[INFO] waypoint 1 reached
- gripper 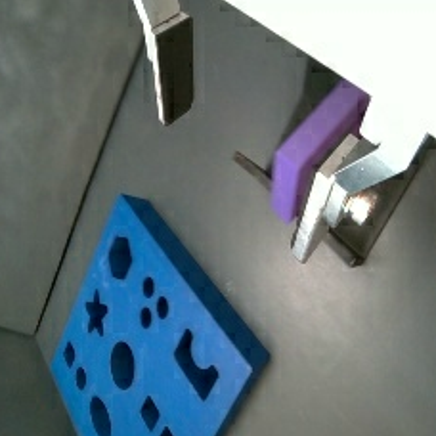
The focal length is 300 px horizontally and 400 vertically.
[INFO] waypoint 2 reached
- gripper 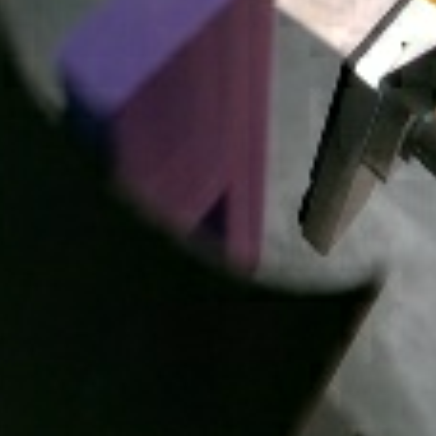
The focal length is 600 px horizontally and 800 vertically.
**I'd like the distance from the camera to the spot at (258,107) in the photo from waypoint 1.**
34.3 centimetres

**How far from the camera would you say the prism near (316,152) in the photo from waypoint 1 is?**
21.3 centimetres

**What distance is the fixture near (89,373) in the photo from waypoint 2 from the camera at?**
11.8 centimetres

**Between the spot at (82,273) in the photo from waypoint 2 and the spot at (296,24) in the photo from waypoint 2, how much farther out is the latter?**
36.9 centimetres

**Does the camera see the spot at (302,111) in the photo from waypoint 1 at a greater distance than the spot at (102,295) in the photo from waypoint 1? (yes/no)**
no

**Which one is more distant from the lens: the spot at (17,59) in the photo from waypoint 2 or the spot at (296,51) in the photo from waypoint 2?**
the spot at (296,51) in the photo from waypoint 2

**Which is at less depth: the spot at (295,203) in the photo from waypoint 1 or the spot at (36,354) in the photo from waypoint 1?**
the spot at (295,203) in the photo from waypoint 1

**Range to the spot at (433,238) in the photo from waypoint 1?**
25.3 centimetres

